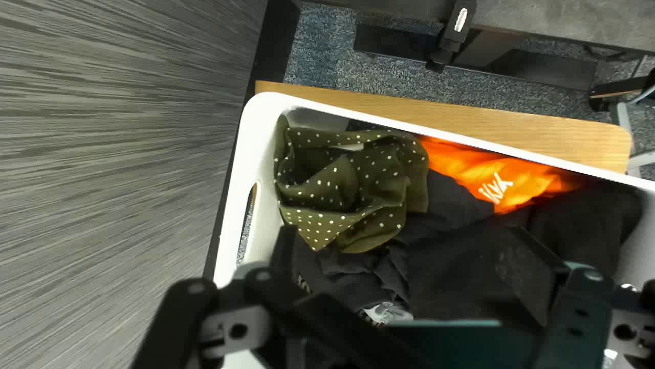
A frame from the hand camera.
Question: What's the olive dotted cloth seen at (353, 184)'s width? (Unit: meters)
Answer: 0.165 m

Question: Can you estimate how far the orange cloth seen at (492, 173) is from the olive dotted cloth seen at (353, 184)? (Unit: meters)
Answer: 0.146 m

